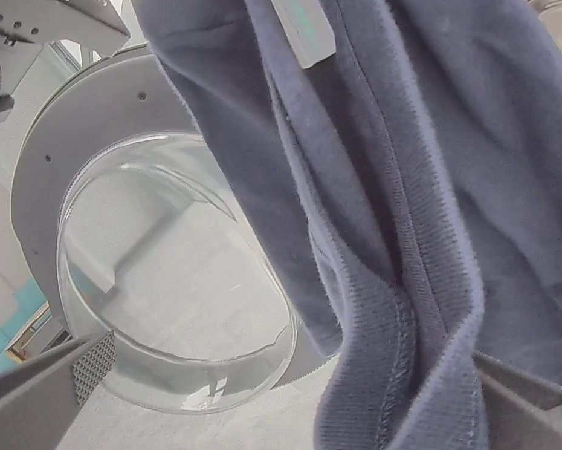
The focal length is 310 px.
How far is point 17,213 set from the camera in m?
0.293

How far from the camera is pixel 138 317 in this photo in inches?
13.81

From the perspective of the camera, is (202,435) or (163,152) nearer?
(163,152)

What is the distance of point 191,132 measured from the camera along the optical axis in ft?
0.867

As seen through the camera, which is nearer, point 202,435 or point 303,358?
point 303,358

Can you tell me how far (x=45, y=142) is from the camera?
25.8 cm

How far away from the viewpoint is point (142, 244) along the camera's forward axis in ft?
1.000

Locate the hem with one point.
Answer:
(397, 441)

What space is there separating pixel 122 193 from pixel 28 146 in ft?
0.395

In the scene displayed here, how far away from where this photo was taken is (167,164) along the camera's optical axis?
266mm

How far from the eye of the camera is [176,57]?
0.327 ft

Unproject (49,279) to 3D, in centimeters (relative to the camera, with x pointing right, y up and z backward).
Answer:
(-28.8, -7.8, -33.5)

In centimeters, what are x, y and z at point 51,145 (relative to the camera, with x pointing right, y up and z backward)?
(-23.2, 7.4, -26.0)

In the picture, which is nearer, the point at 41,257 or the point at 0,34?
the point at 0,34

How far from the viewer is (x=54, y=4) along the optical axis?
2.66 inches

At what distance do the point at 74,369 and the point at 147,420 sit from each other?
3.679 feet

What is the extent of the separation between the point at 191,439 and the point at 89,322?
24.57 inches

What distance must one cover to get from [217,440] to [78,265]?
633 millimetres
